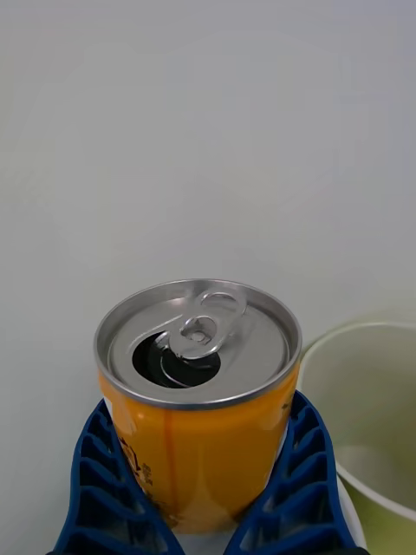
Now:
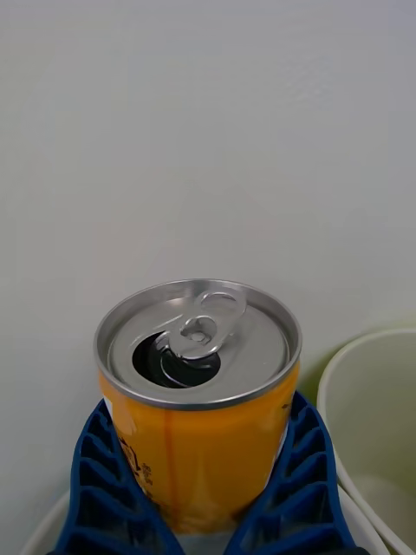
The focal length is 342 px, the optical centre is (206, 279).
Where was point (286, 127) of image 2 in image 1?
[248, 196]
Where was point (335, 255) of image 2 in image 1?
[298, 275]
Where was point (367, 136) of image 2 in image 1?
[311, 190]
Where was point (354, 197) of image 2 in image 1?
[307, 232]
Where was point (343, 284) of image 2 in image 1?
[308, 295]
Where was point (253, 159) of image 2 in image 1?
[227, 220]
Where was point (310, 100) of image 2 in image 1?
[264, 175]
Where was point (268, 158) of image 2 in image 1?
[238, 218]
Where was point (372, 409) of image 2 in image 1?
[345, 389]
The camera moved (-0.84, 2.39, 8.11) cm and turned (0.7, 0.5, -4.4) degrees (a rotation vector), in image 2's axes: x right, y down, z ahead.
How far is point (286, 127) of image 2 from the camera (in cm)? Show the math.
Match in image 1: (248, 196)
Lens distortion: small
With the camera's turn undone = (248, 196) rotated by (-0.7, -0.5, 4.4) degrees = (251, 204)
Disparity in y = 204 - 127 = 77 px
Pixels from centre = 204 - 279 = -75 px
Depth = (focal length * move down - pixels from centre * move ahead) / disparity = (342 * 2.39 - (-75) * 8.11) / 77 = (817.38 - (-608.25)) / 77 = 1425.63 / 77 = 18.5 cm
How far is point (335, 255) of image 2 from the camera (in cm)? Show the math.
Match in image 1: (298, 275)
Lens distortion: small
With the camera's turn undone = (298, 275) rotated by (-0.7, -0.5, 4.4) degrees = (295, 286)
Disparity in x = 295 - 335 = -40 px
Pixels from centre = 295 - 206 = 89 px
Depth = (focal length * move right - pixels from centre * move ahead) / disparity = (342 * (-0.84) - 89 * 8.11) / (-40) = (-287.28 - 721.79) / (-40) = -1009.07 / (-40) = 25.2 cm
